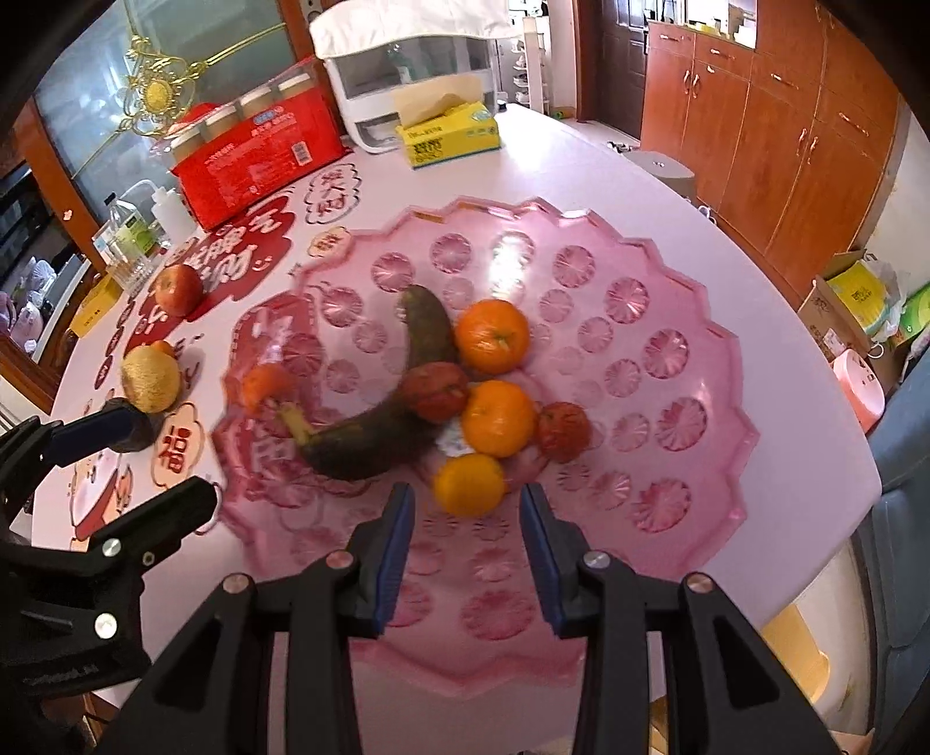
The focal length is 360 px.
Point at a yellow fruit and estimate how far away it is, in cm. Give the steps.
Pixel: (469, 486)
Edge pixels: (433, 485), (505, 485)
Apparent size = 505 - 433 = 72 px
Real size ≈ 3.5 cm
Depth = focal length × real size / apparent size = 360 × 3.5 / 72 = 17.5 cm
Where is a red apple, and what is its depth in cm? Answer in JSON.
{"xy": [179, 289], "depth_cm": 30.2}
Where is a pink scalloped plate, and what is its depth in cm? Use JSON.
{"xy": [628, 342], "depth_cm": 19.0}
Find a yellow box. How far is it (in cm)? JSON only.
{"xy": [466, 129], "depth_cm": 37.4}
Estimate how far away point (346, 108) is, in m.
0.38
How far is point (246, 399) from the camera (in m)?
0.17
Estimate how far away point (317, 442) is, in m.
0.17
